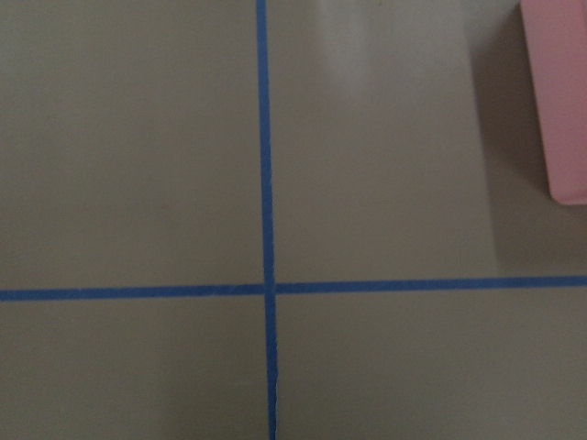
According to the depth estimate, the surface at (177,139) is 0.40 m from the camera.
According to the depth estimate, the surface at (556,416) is 0.37 m from the camera.
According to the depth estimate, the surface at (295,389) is 0.37 m from the camera.
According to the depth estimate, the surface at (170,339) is 0.37 m from the camera.
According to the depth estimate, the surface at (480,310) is 0.39 m from the camera.
